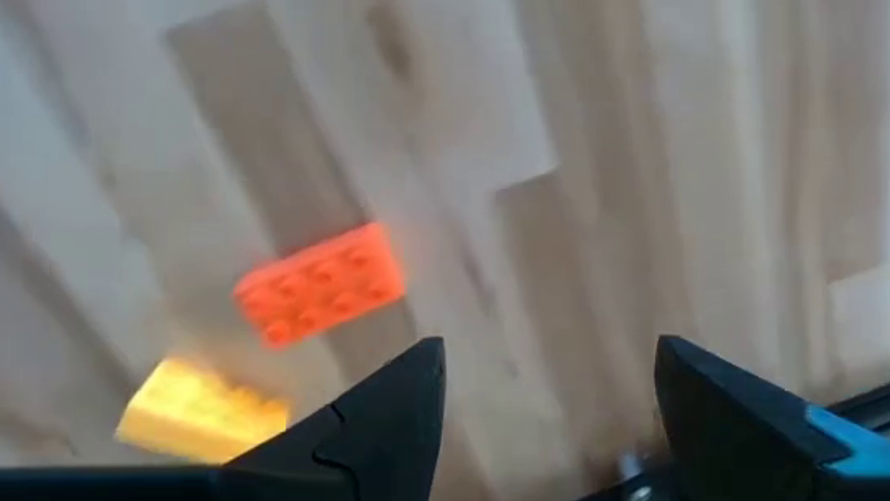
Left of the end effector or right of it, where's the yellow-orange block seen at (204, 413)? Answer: Going by the photo, left.
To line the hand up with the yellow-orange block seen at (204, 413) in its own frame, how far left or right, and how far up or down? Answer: You'd move 5.8 in to the left and 3.6 in down.
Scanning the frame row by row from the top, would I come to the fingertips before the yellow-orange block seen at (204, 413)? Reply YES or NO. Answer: YES.
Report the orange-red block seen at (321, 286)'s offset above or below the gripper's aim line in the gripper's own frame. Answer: The up/down offset of the orange-red block seen at (321, 286) from the tool axis, in the end effector's frame, is 1.2 in down.
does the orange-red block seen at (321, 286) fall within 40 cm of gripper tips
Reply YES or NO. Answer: YES
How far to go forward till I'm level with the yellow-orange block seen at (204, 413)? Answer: About 4.2 in along the axis.
